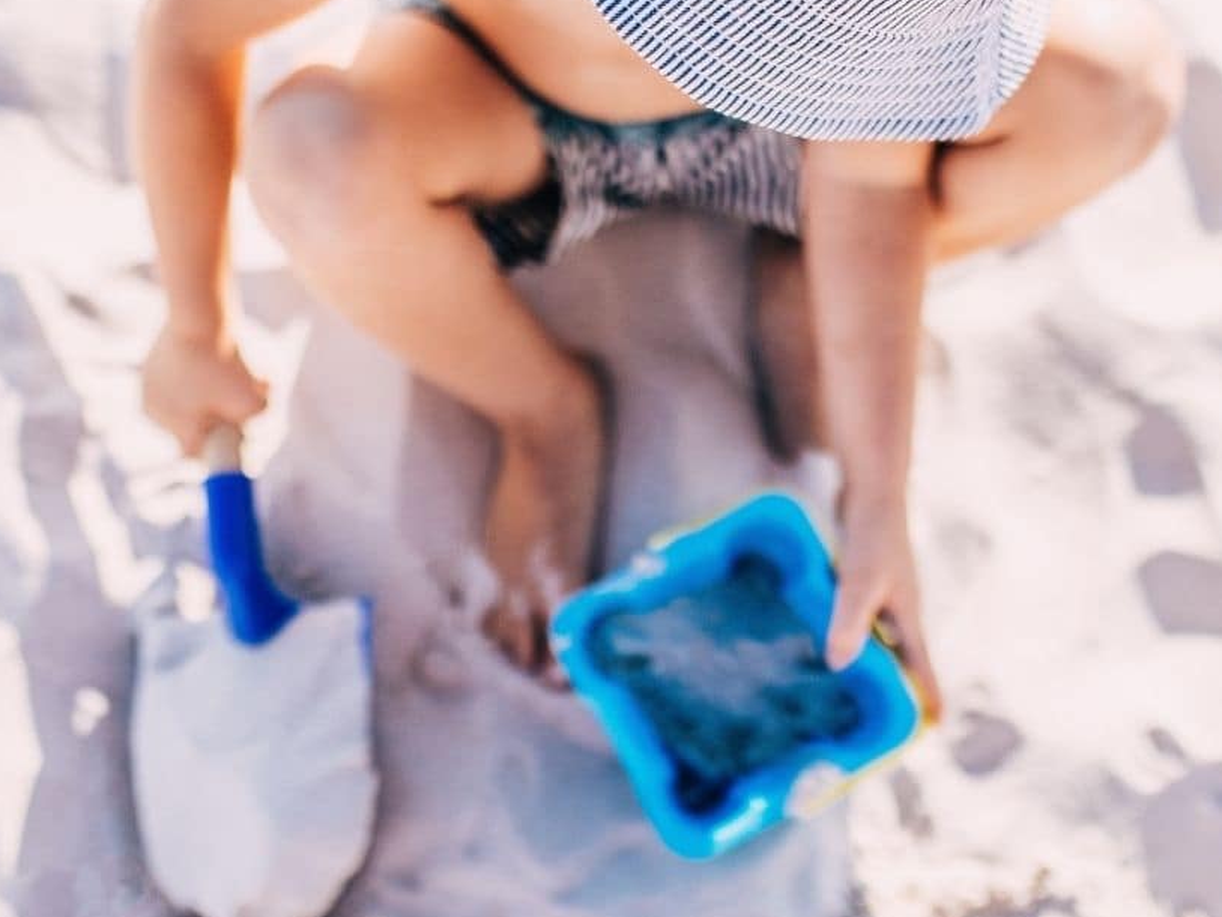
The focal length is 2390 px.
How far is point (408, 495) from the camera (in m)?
1.069
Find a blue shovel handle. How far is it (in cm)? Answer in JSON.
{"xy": [224, 465], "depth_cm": 99.5}
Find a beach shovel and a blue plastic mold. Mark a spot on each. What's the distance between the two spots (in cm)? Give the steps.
Beach shovel: at (254, 651), depth ≈ 100.4 cm
Blue plastic mold: at (804, 605), depth ≈ 100.8 cm
Difference in the image plane ≈ 23.2 cm
Depth difference = 100.8 - 100.4 = 0.4 cm
Total distance = √(difference in the image plane² + depth difference²) = √(23.2² + 0.4²) = 23.2 cm
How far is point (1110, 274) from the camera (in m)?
1.103
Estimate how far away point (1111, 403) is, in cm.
108.2
